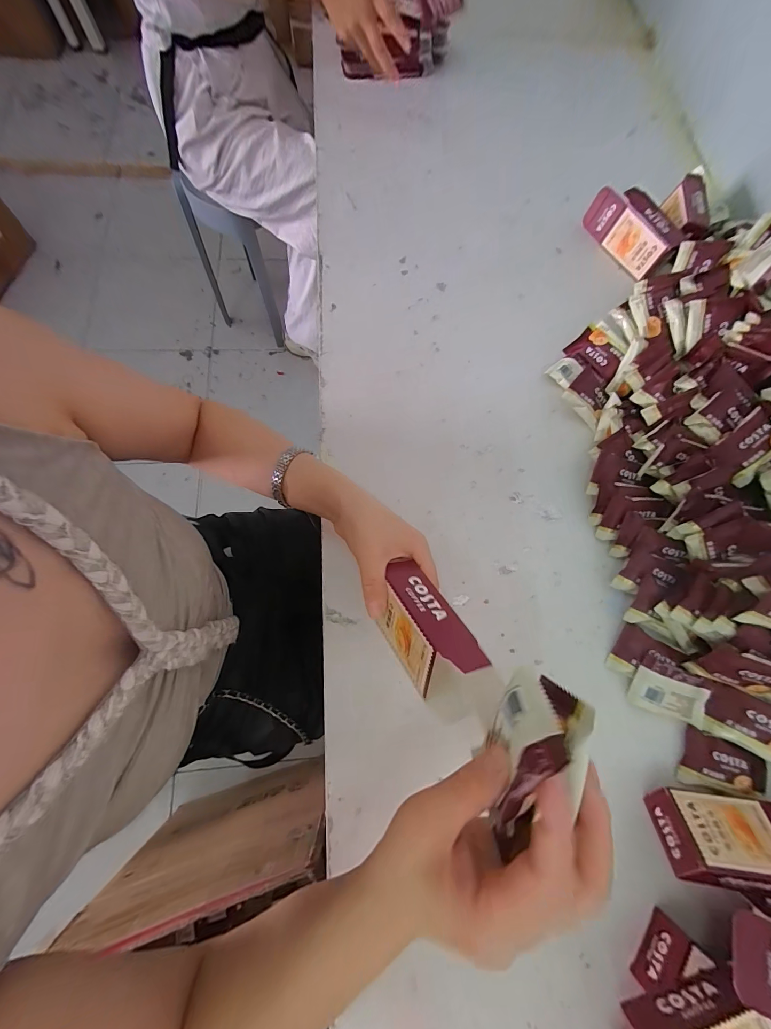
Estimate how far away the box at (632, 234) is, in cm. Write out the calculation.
Edge pixels: (597, 192), (662, 259)
Real size: about 13.8 cm
Size in the image = sqrt((662 - 597)^2 + (259 - 192)^2) = 93 px
Focal length: about 340 px
Depth = focal length * real size / size in the image = 340 * 13.8 / 93 = 50.5 cm
